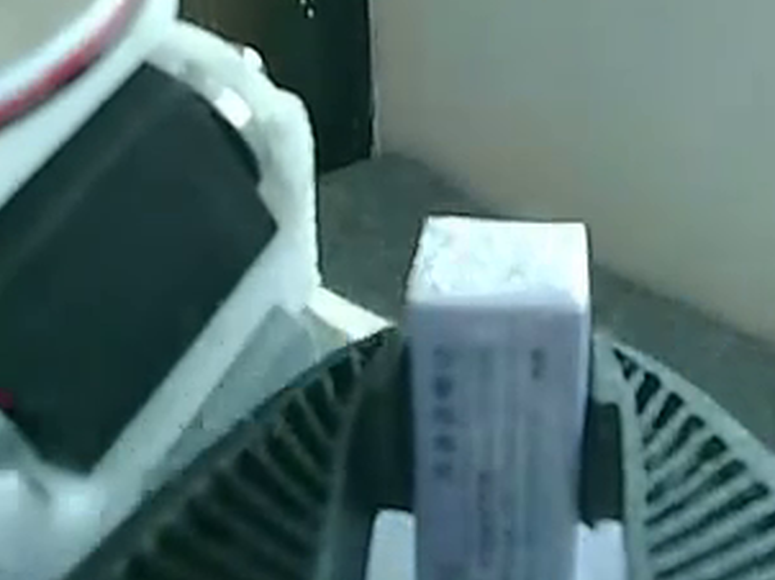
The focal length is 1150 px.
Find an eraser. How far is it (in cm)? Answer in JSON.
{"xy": [499, 514], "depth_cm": 11.9}
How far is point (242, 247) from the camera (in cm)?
11.5
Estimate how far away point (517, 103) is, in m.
0.696
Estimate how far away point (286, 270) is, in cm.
12.1
